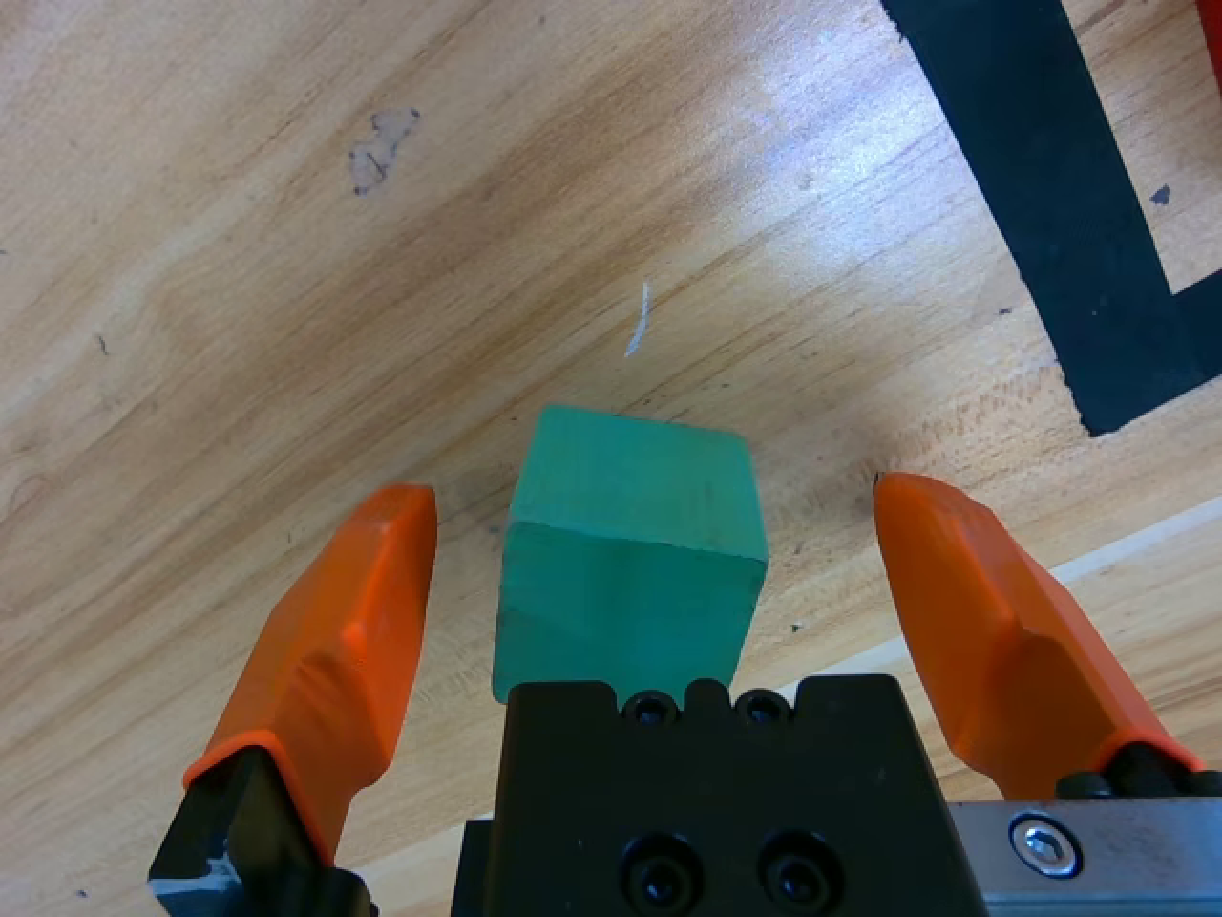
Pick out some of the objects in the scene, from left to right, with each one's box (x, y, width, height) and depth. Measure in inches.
- red object: [185, 485, 252, 380], 3.7 in
- green block: [493, 407, 275, 296], 4.5 in
- red object: [874, 474, 329, 325], 3.8 in
- black tape: [884, 0, 338, 434], 4.5 in

